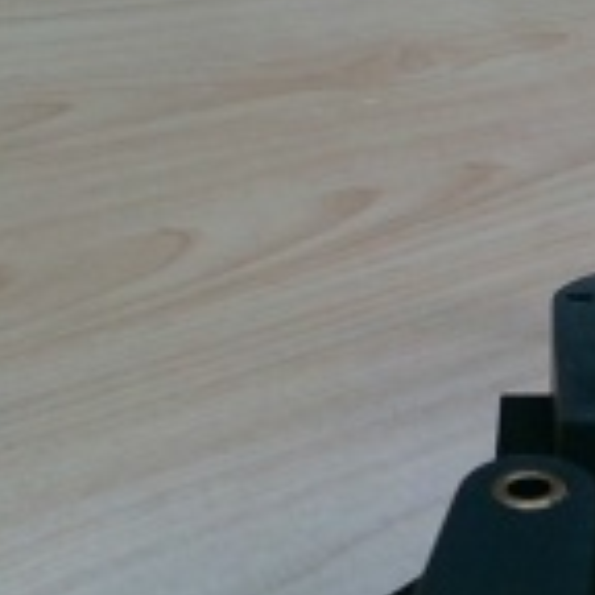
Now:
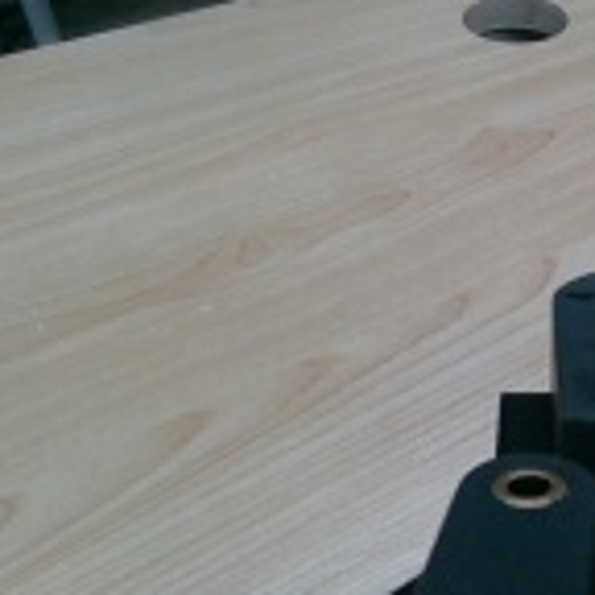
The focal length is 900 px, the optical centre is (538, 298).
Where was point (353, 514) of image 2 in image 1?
[517, 302]
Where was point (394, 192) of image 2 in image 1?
[551, 31]
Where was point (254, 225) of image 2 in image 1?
[415, 36]
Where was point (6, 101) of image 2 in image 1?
out of view
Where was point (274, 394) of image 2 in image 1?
[439, 186]
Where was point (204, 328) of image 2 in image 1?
[369, 118]
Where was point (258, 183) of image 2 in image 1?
[418, 1]
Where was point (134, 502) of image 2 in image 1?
[305, 255]
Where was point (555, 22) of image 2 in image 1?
out of view
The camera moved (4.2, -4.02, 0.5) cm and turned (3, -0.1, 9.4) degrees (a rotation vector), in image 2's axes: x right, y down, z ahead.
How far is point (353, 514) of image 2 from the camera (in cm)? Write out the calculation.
Same point in image 1: (517, 302)
Lens distortion: small
Corrected for the turn = (517, 302) rotated by (-3, 0.1, -9.4) degrees = (523, 352)
Shift in x = 523 − 353 = 170 px
Pixels from centre = 523 − 538 = -15 px
Depth = (focal length × move right − pixels from centre × move ahead) / shift = (900 × 4.2 − (-15) × 0.5) / 170 = (3780 − (-7.5)) / 170 = 3787.5 / 170 = 22.3 cm
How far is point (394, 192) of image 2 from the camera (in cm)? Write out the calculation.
Same point in image 1: (551, 31)
Lens distortion: small
Corrected for the turn = (551, 31) rotated by (-3, 0.1, -9.4) degrees = (513, 83)
Shift in x = 513 − 394 = 119 px
Pixels from centre = 513 − 538 = -25 px
Depth = (focal length × move right − pixels from centre × move ahead) / shift = (900 × 4.2 − (-25) × 0.5) / 119 = (3780 − (-12.5)) / 119 = 3792.5 / 119 = 31.9 cm
